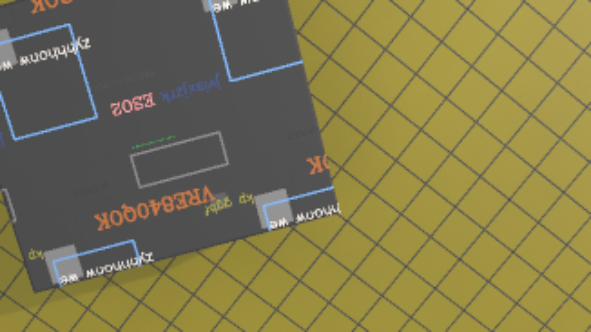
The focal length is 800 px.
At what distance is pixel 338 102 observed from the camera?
254 mm

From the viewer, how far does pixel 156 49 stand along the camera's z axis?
0.685ft

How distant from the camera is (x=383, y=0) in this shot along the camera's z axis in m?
0.251

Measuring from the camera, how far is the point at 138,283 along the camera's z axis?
255 mm

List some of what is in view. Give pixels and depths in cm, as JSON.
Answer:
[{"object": "box", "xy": [147, 113], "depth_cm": 21.1}]

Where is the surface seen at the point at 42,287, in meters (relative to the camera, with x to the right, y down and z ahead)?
(-0.069, 0.033, 0.214)

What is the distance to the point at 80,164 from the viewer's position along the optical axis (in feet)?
0.692

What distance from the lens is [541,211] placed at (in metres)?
0.265

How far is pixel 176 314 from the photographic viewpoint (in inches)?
10.16

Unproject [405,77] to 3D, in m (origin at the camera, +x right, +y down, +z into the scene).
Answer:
(0.034, -0.027, 0.255)

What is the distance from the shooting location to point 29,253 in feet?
0.698
